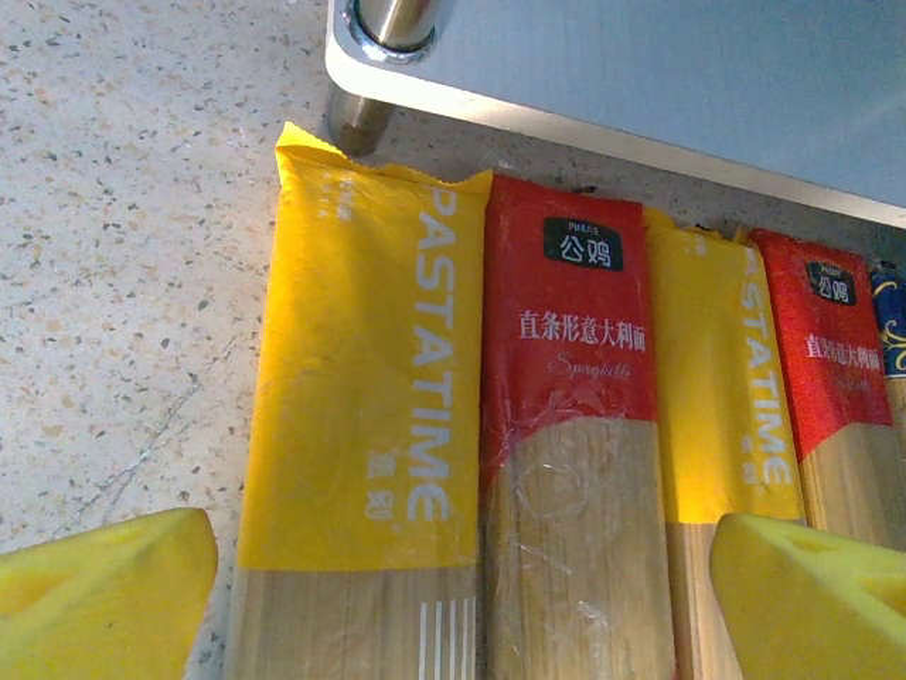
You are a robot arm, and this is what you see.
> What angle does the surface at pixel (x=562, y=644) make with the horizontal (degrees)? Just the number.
10
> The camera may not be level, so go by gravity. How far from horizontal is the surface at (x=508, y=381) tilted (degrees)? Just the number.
36
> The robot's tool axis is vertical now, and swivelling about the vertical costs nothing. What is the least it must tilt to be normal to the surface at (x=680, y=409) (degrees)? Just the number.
22
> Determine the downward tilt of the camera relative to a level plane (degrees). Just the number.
64
